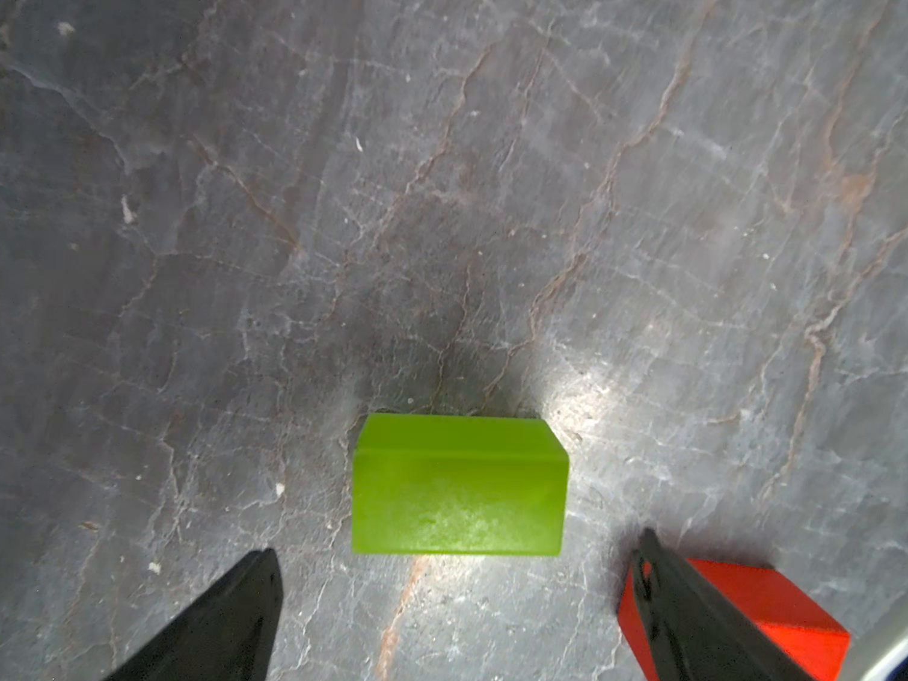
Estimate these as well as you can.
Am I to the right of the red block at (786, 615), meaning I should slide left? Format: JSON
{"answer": false}

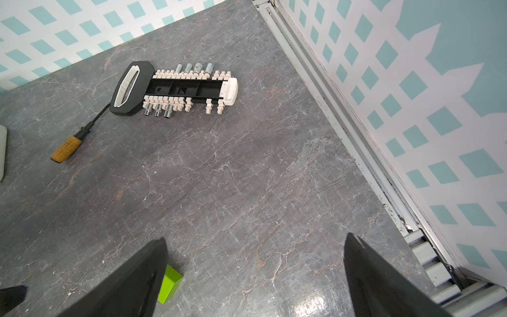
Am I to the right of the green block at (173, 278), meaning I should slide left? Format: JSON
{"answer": true}

